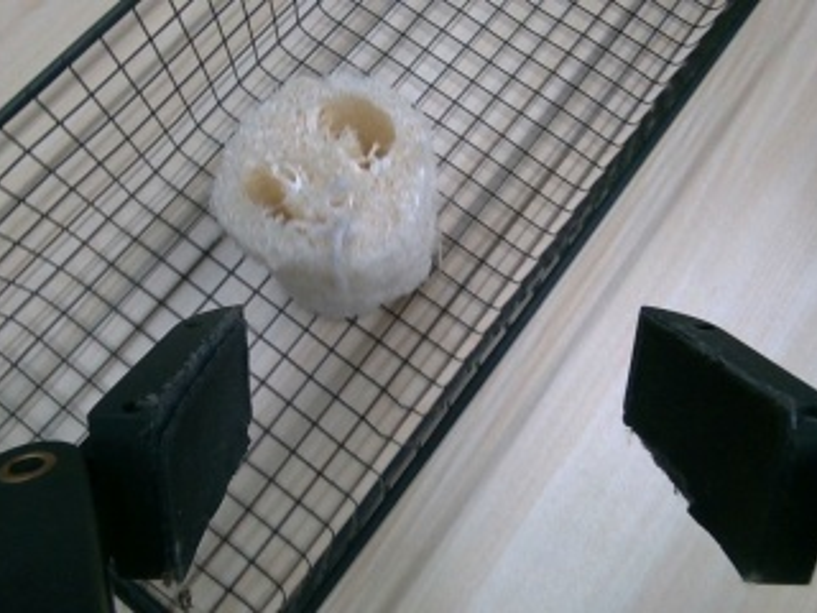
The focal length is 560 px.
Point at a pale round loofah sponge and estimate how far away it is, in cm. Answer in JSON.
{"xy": [325, 208], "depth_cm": 14.1}
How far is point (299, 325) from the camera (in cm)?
21.8
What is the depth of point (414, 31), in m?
0.251
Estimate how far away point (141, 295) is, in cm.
21.8
